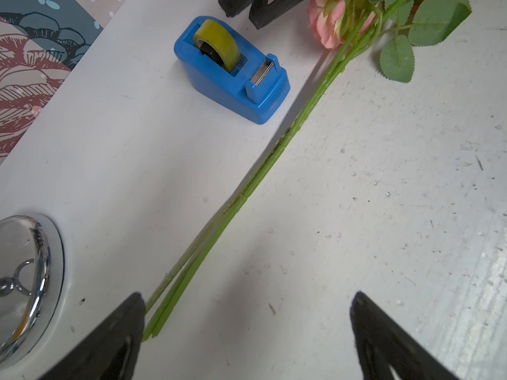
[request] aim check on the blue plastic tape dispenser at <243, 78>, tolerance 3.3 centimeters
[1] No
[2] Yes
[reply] 1
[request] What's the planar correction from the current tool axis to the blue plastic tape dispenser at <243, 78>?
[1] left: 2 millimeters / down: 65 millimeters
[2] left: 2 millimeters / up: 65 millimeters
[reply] 2
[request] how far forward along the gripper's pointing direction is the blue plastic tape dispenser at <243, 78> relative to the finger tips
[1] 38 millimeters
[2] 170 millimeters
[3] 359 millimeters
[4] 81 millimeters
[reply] 2
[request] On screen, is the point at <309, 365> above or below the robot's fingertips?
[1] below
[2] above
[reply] 1
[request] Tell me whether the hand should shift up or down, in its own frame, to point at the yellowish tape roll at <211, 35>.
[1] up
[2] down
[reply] 1
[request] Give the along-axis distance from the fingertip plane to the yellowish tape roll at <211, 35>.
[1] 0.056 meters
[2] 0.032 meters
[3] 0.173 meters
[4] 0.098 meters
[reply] 3
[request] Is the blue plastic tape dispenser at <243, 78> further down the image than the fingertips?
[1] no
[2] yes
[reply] 1
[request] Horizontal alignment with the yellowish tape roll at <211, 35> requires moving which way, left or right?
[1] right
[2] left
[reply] 2
